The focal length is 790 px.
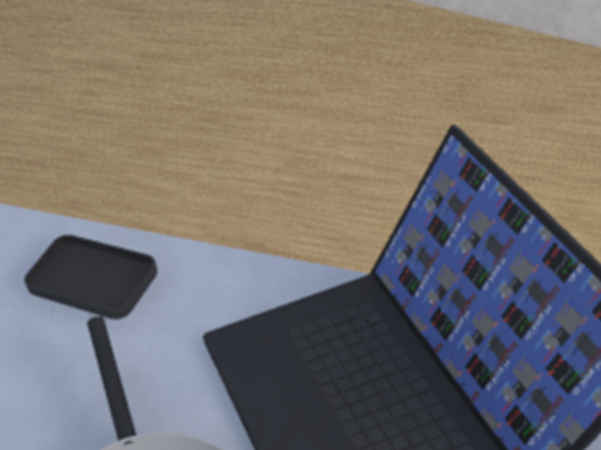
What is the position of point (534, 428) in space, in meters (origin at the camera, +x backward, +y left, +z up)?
(-0.808, -0.232, -0.204)

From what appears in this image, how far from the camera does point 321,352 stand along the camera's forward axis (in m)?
0.947

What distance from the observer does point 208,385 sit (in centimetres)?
93.2

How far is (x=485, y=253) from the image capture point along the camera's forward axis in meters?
0.880

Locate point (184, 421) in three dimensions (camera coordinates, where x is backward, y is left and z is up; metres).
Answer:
(-0.893, 0.134, -0.228)

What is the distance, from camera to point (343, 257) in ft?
7.793

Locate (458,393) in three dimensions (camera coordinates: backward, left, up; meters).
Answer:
(-0.898, -0.175, -0.189)

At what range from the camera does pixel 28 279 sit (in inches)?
41.88

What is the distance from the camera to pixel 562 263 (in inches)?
31.44

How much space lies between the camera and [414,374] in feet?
3.012

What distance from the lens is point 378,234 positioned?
243.9cm

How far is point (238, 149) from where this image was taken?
279.1 cm
